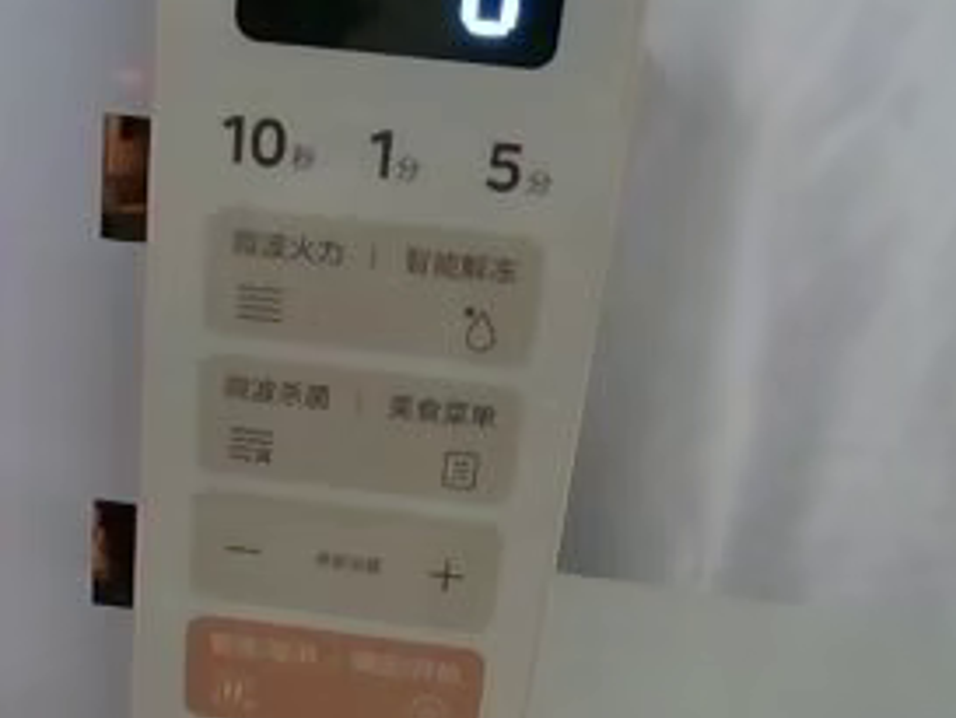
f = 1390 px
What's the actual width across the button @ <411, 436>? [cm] 2.1cm
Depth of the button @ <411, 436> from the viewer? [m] 0.251m
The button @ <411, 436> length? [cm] 5.7cm
